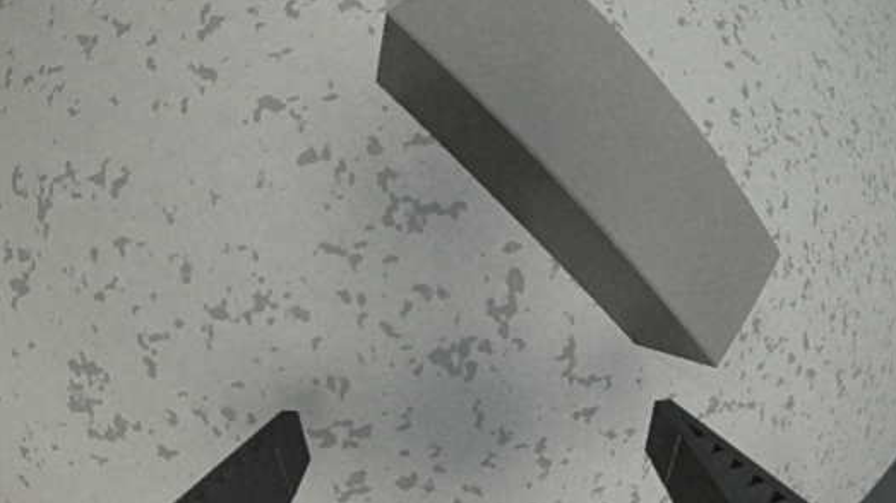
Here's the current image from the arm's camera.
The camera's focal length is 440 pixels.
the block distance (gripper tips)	8 cm
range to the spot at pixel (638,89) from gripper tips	10 cm
